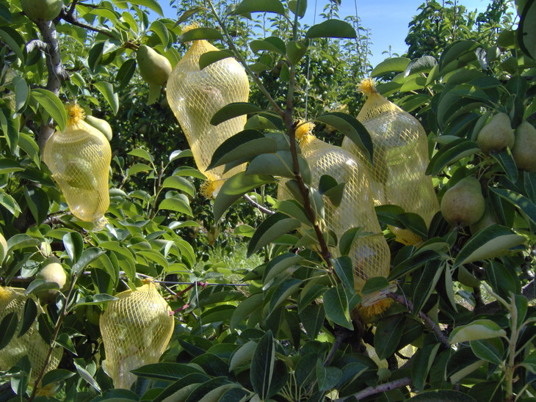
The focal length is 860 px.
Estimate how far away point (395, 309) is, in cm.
118.4
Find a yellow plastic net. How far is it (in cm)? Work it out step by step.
Location: (396, 158)
Edges: (368, 79), (418, 239)
Span in the image = sqrt((418 - 368)^2 + (239 - 79)^2) = 168 px
Physical span: about 24.2 cm
Distance = focal length * physical span / span in the image = 860 * 24.2 / 168 = 123.9 cm
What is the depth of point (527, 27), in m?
1.135
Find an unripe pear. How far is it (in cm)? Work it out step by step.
Location: (463, 202)
Edges: (452, 224), (475, 178)
Span in the image = sqrt((475 - 452)^2 + (224 - 178)^2) = 51 px
Physical span: about 6.7 cm
Distance = focal length * physical span / span in the image = 860 * 6.7 / 51 = 113.0 cm
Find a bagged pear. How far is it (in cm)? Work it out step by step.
Location: (203, 105)
Edges: (202, 40), (214, 194)
Span in the image = sqrt((214 - 202)^2 + (194 - 40)^2) = 154 px
Physical span: about 25.4 cm
Distance = focal length * physical span / span in the image = 860 * 25.4 / 154 = 141.8 cm
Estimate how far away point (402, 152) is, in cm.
122.2
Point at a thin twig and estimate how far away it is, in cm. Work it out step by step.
Location: (378, 389)
Edges: (335, 401), (410, 380)
Span in the image = sqrt((410 - 335)^2 + (401 - 380)^2) = 78 px
Physical span: about 10.1 cm
Distance = focal length * physical span / span in the image = 860 * 10.1 / 78 = 111.4 cm
